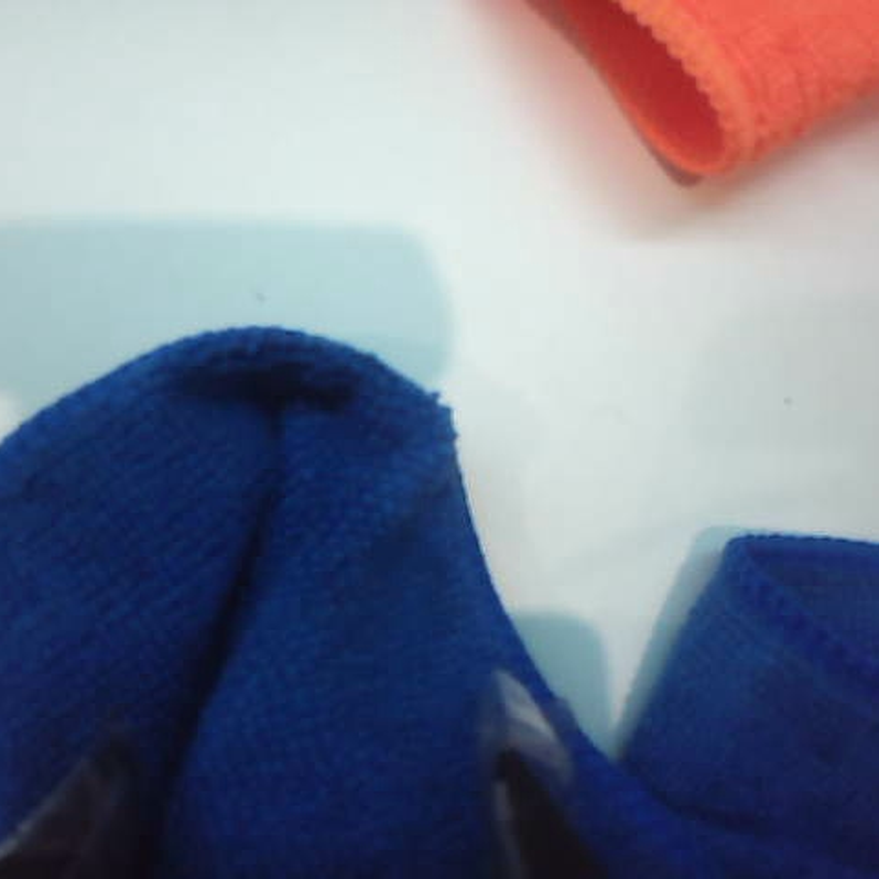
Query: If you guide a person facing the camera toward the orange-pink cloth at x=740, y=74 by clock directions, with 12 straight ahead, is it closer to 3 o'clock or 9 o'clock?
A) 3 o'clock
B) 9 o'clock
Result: B
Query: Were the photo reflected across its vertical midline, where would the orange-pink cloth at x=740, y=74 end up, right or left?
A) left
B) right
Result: A
